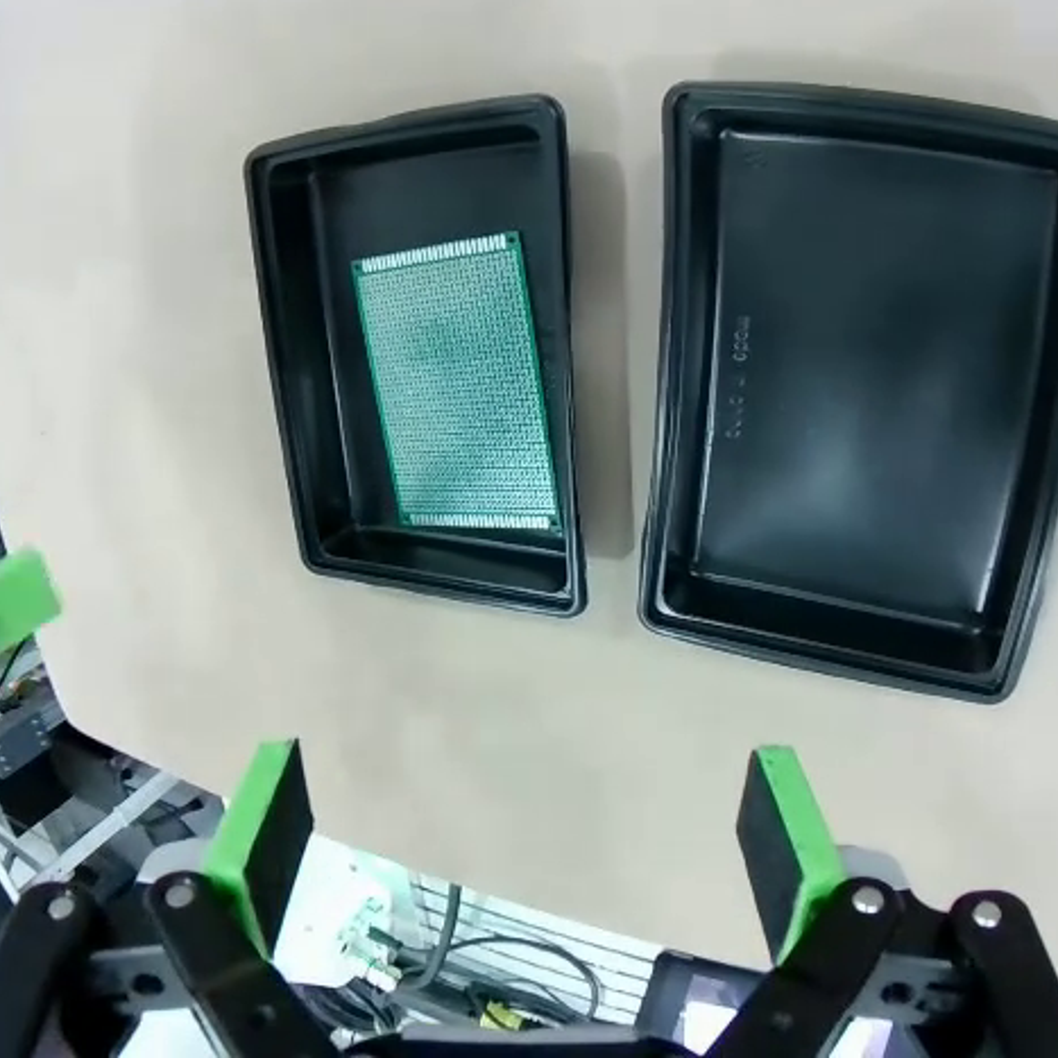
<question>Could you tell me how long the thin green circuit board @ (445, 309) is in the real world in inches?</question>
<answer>4.7 in</answer>
